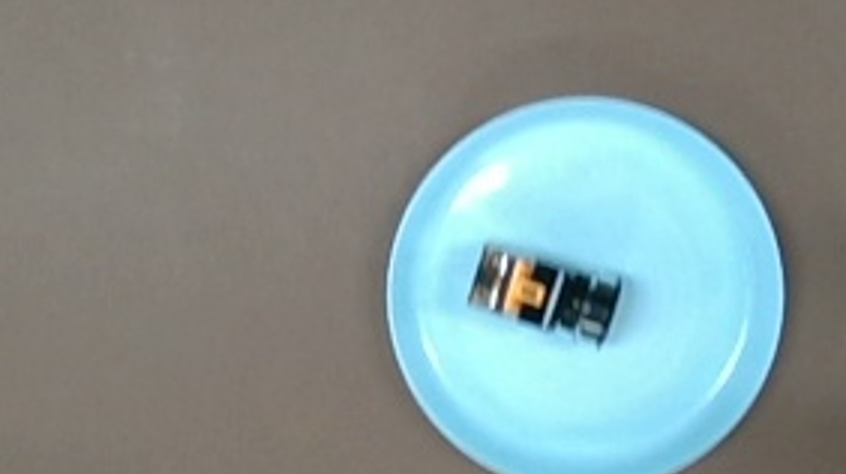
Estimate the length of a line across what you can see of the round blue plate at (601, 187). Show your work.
True size ~ 18.6 cm
Opposite edges: (388, 297), (784, 297)
Size in pixels = 784 - 388 = 396 px
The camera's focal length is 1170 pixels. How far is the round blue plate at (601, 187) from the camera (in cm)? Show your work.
Distance = focal length * true size / size in pixels = 1170 * 18.6 / 396 = 55.0 cm
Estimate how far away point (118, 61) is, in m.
0.575
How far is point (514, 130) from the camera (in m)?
0.545
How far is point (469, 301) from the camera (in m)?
0.537
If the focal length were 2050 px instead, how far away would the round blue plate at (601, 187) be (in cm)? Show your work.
Distance = focal length * true size / size in pixels = 2050 * 18.6 / 396 = 96.3 cm
